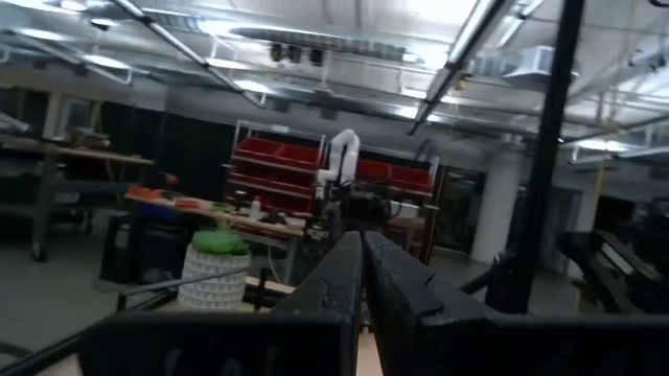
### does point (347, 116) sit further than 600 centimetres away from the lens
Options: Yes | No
No

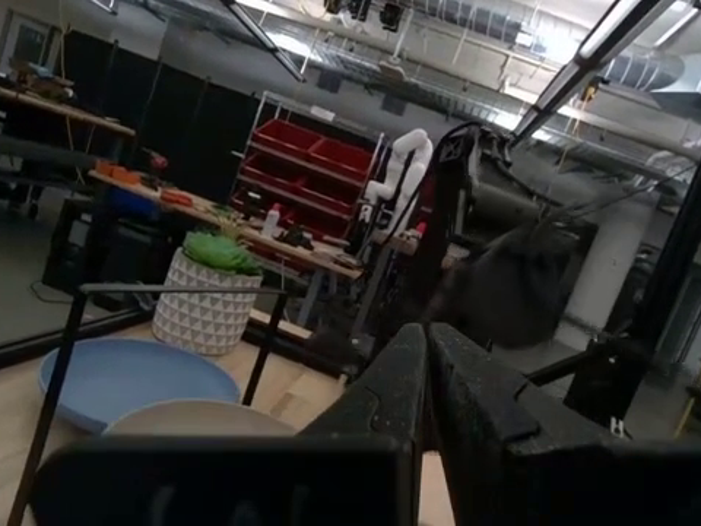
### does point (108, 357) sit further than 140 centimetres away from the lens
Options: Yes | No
No

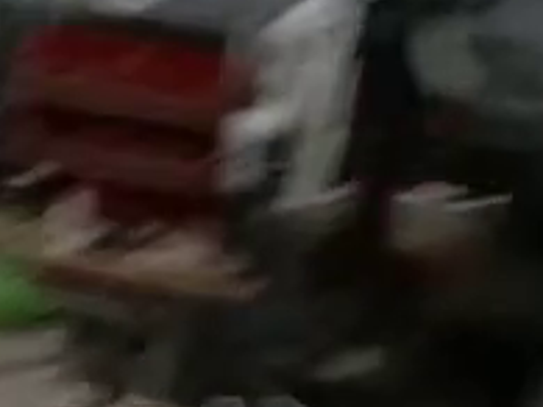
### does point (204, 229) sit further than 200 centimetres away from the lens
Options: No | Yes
Yes

